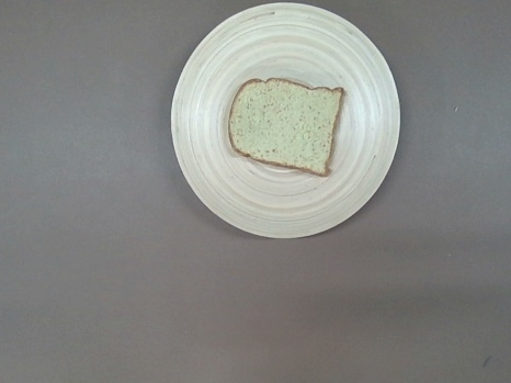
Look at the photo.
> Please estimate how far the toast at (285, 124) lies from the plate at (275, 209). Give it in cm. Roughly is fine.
11 centimetres.
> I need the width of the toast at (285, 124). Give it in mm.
142 millimetres.
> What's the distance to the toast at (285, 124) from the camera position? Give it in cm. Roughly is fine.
57 centimetres.
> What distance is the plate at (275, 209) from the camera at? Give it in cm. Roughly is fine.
60 centimetres.
